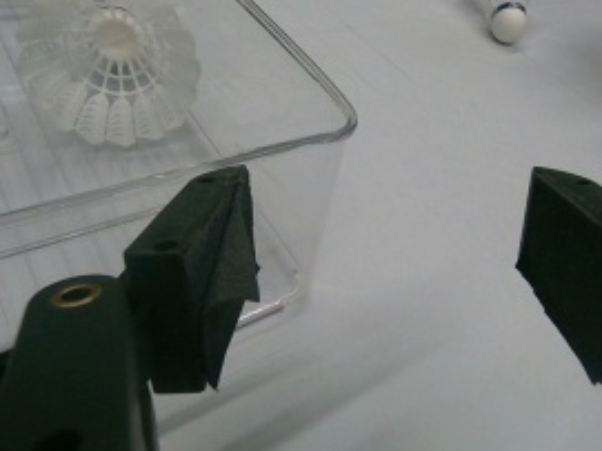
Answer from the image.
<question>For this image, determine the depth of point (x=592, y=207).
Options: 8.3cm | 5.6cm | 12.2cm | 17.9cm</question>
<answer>8.3cm</answer>
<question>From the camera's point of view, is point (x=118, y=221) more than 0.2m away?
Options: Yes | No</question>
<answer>No</answer>
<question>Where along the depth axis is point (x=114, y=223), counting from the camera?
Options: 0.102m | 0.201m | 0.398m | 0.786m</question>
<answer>0.102m</answer>
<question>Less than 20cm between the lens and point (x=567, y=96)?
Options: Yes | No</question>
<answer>No</answer>
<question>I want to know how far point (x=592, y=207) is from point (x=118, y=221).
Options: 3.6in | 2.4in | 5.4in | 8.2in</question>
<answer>3.6in</answer>
